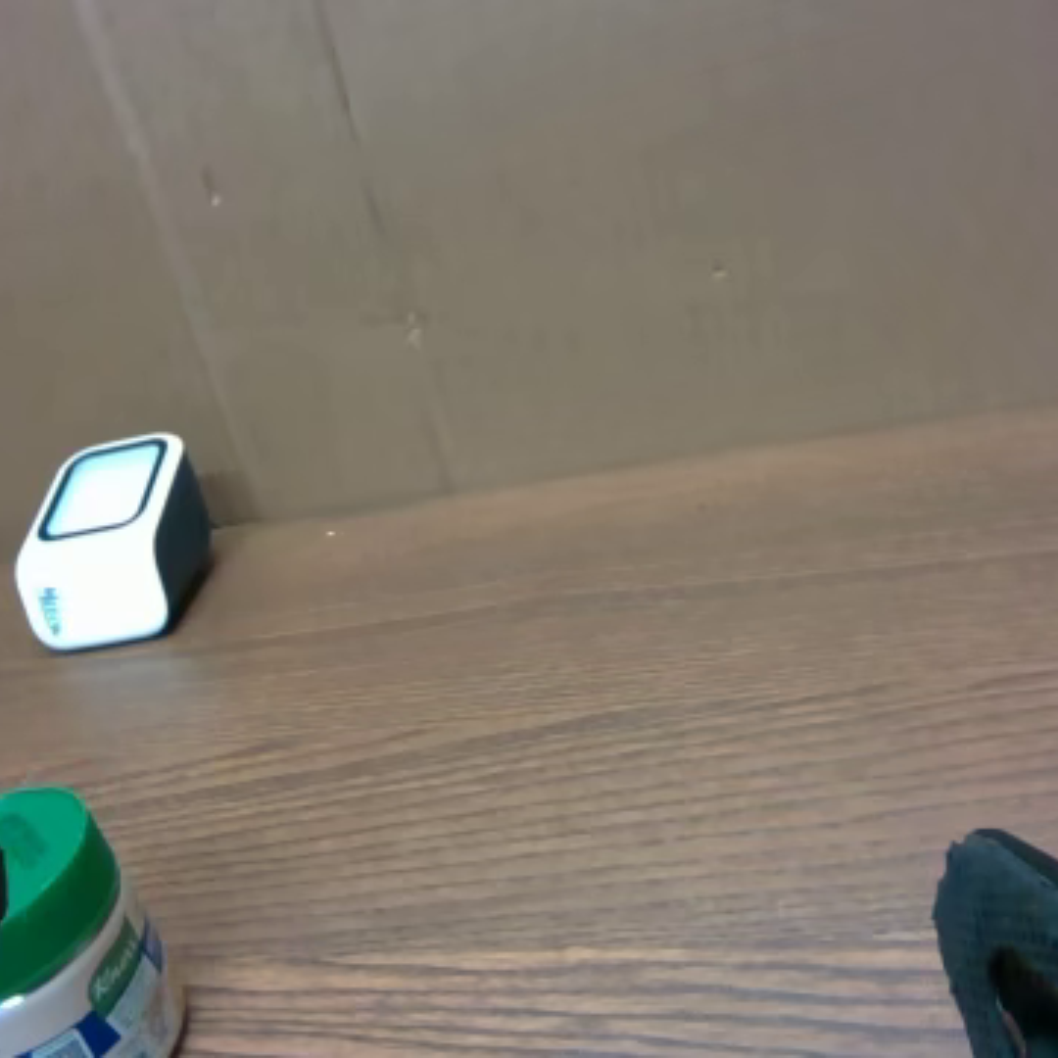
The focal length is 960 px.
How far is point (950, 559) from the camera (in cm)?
45.0
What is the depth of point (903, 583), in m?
0.44
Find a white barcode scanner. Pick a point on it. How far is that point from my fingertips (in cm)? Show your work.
Where the fingertips would meet: pixel (486, 874), depth ≈ 9.5 cm
White barcode scanner: pixel (116, 553), depth ≈ 55.0 cm
Forward = object depth − fingertip depth = 55.0 − 9.5 = 45.5 cm
Right of the fingertips ≈ -21.5 cm
Down from the fingertips ≈ -1.8 cm
Total distance = √(forward² + right² + down²) = √(45.5² + (-21.5)² + (-1.8)²) = 50.4 cm
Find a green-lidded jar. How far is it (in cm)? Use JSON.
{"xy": [80, 988], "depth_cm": 26.4}
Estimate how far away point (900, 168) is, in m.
0.52
